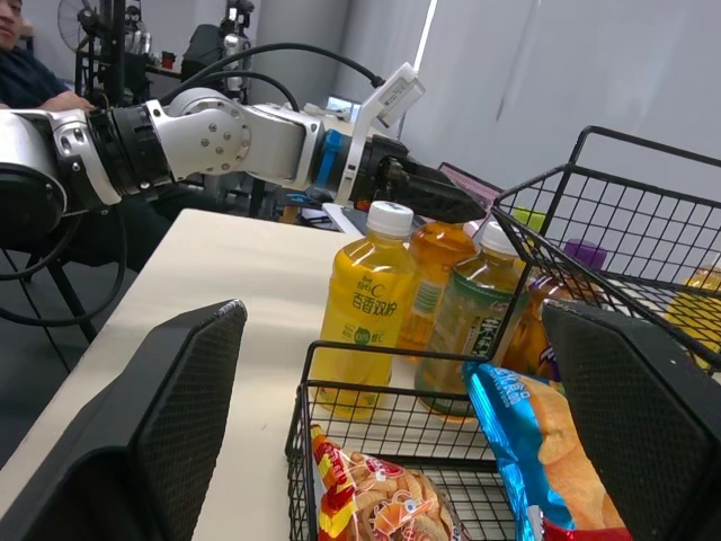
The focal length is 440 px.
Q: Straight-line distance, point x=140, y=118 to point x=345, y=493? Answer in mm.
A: 279 mm
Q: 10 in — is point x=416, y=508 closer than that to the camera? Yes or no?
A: Yes.
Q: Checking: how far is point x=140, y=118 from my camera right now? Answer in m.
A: I'd say 0.308 m.
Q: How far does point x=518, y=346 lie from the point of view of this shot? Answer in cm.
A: I'd estimate 36.4 cm.
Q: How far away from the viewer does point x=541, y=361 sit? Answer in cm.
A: The depth is 35.0 cm.
